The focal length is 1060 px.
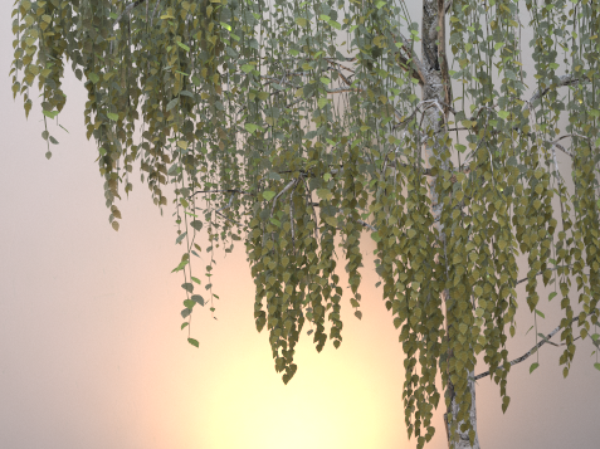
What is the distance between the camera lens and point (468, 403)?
2.24m

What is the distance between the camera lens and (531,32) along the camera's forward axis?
3.77 m

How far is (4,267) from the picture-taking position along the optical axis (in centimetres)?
465

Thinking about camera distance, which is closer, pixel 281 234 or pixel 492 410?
pixel 281 234

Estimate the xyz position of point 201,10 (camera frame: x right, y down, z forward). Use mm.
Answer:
(-208, -465, 2550)

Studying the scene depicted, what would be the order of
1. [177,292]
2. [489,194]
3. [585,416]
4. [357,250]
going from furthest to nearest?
[177,292] > [585,416] > [357,250] > [489,194]

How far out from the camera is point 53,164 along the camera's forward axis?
458 cm

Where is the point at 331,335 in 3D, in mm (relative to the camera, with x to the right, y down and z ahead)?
(69, 248, 2471)

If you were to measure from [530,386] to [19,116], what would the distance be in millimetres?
2269

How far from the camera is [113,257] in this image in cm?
445

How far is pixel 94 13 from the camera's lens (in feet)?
9.07

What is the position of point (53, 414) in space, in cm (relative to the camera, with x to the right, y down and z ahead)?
(-89, 74, 453)

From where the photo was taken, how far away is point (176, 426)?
169 inches

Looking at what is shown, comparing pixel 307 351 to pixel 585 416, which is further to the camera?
pixel 307 351

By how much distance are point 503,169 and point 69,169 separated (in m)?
2.48

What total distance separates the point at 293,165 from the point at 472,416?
3.57ft

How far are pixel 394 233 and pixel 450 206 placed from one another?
16 centimetres

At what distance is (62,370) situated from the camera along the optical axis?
4.52 meters

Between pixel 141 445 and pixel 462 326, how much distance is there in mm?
2504

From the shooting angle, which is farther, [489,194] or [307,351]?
[307,351]

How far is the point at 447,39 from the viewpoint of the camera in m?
3.91

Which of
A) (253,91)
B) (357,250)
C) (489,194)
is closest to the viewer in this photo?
(489,194)

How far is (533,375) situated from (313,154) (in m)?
1.51
